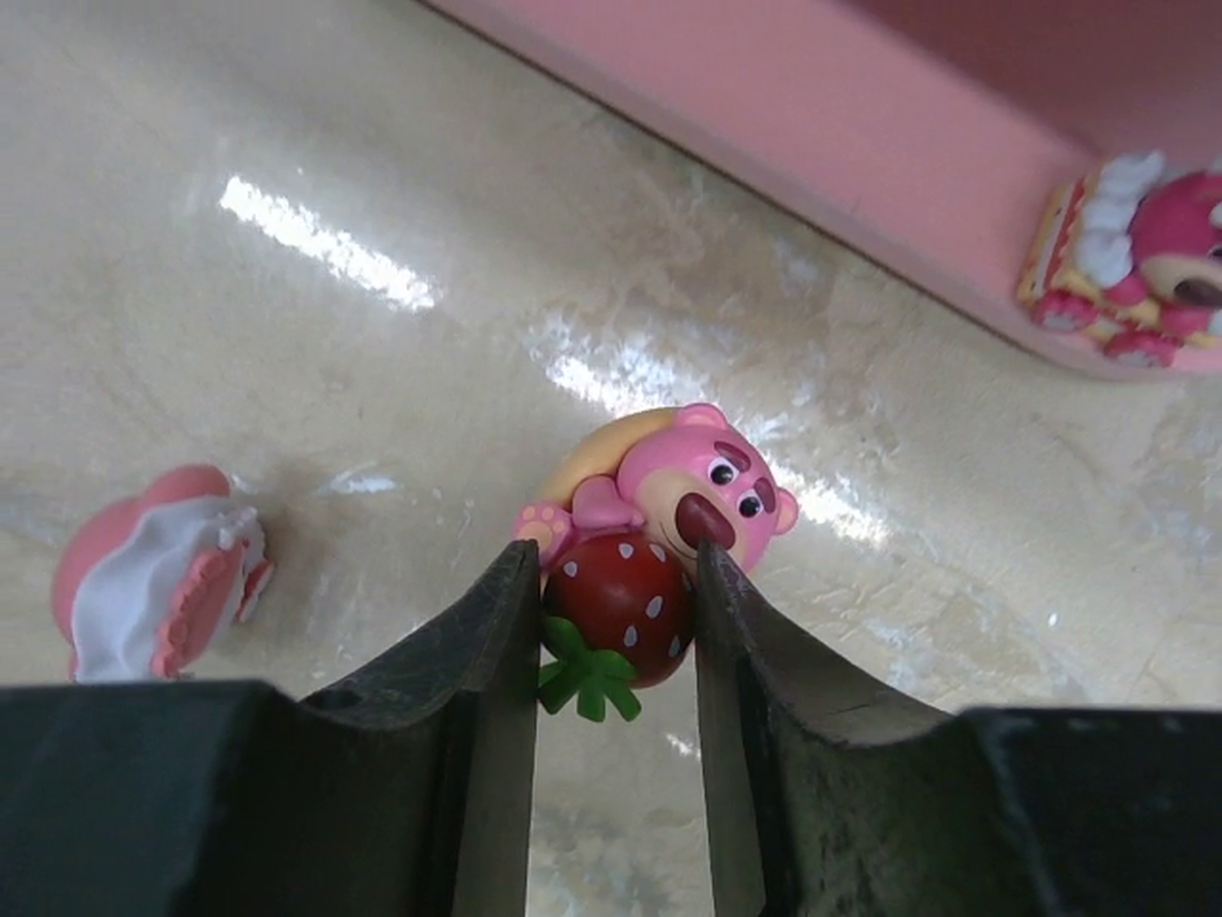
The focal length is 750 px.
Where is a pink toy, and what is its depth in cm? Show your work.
Pixel: (155, 577)
Opposite edges: (96, 514), (207, 647)
Apparent size = √((207 − 96)² + (647 − 514)²) = 173 px
Real size ≈ 3.9 cm
Depth = focal length × real size ÷ apparent size = 750 × 3.9 ÷ 173 = 16.9 cm
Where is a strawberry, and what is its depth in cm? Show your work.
Pixel: (617, 597)
Opposite edges: (616, 706), (620, 536)
Apparent size = √((620 − 616)² + (706 − 536)²) = 170 px
Real size ≈ 3.0 cm
Depth = focal length × real size ÷ apparent size = 750 × 3.0 ÷ 170 = 13.2 cm
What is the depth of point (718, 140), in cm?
20.9
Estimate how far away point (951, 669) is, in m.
0.245
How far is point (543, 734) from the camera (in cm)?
4.2
